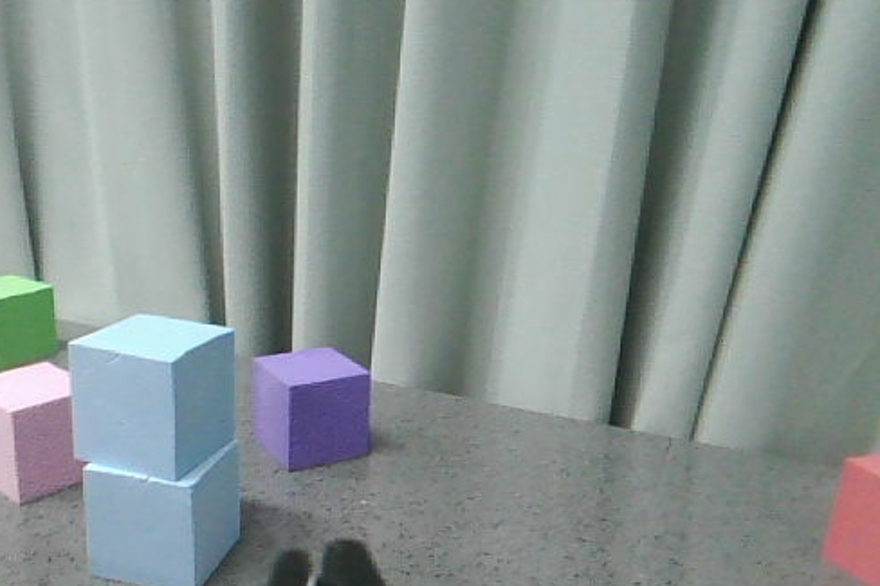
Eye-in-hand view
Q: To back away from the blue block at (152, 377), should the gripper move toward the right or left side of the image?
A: Right
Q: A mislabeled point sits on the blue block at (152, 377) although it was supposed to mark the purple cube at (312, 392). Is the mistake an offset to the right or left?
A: Left
